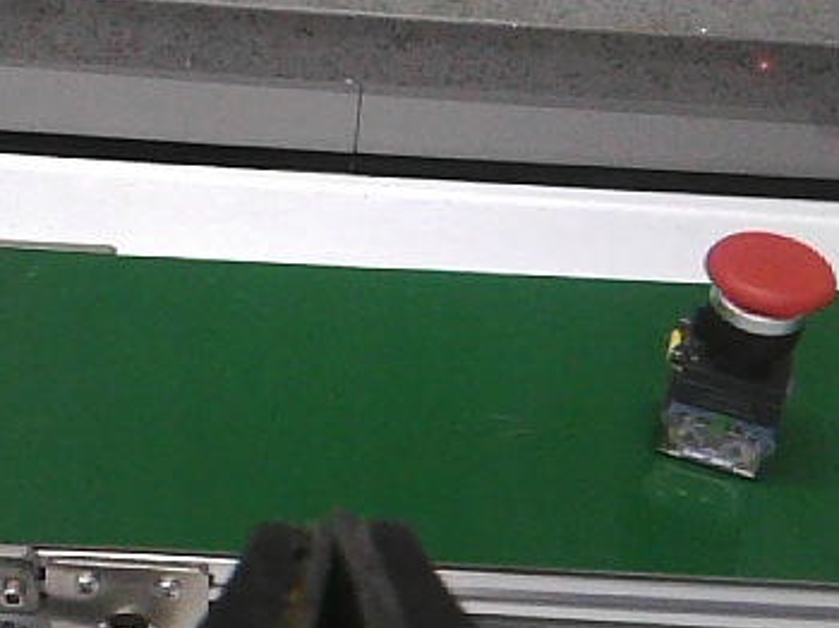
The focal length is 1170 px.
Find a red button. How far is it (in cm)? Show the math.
Position in the image: (775, 276)
Edge pixels: (710, 275), (833, 275)
Span in pixels = 833 - 710 = 123 px
True span ≈ 3.7 cm
Depth = focal length × true span / span in pixels = 1170 × 3.7 / 123 = 35.2 cm
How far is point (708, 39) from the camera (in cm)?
58.7
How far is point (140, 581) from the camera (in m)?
0.36
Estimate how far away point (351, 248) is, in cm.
60.2
